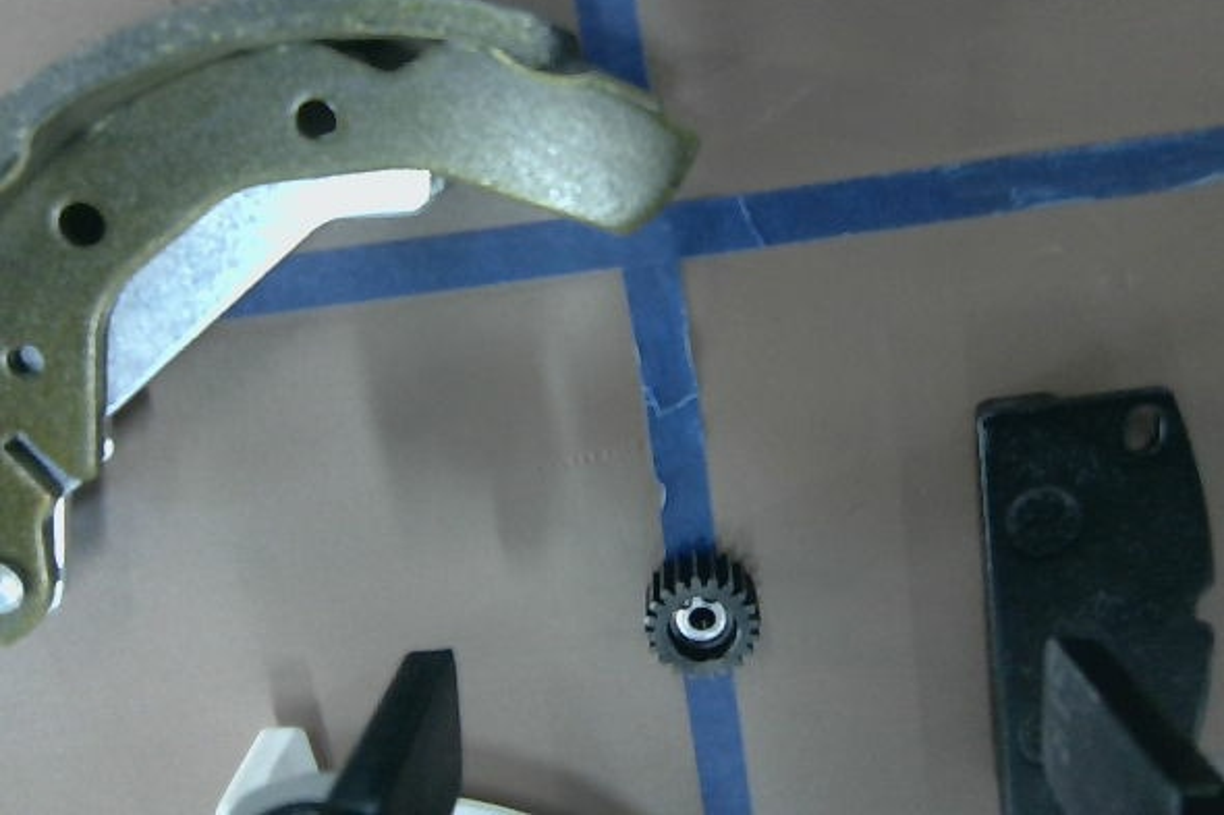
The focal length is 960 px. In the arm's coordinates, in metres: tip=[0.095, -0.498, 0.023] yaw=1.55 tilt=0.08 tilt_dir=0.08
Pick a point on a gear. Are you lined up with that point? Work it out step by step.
Gear: at (702, 612)
Going straight down, the gripper lands at: (735, 605)
Error right in the picture ≈ -0.007 m
Error up in the picture ≈ -0.001 m
Picture right, in the arm's axes = (cos(yaw), sin(yaw)) = (cos(1.55), sin(1.55)) = (0.021, 1.000)
Picture up, in the arm's axes = (-sin(yaw), cos(yaw)) = (-1.000, 0.021)
Move = error right * picture right + error up * picture up = -0.007 * (0.021, 1.000) + (-0.001) * (-1.000, 0.021) = (0.001, -0.007) m
New position = tip + move = (0.095, -0.498) + (0.001, -0.007) = (0.096, -0.505) m
Distance to move = sqrt(0.001^2 + (-0.007)^2) = 0.007 m
Lined up (within 0.02 m)? 0.007 < 0.02, so yes
